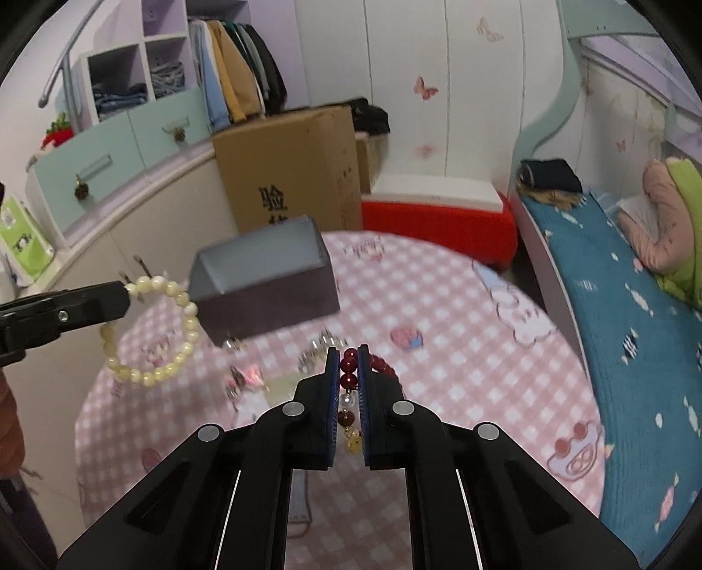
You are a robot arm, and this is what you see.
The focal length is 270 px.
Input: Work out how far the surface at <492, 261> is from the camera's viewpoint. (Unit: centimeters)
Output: The surface at <492, 261> sits about 124.0 centimeters away.
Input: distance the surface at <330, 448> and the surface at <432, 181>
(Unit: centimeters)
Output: About 145.7 centimeters.
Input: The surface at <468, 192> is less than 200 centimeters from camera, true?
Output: Yes
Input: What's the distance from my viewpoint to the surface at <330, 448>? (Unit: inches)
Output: It's 2.6 inches away.
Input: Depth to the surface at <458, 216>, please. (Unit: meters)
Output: Depth: 1.133 meters.
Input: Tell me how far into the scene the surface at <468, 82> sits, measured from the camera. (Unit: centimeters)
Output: The depth is 94.5 centimeters.
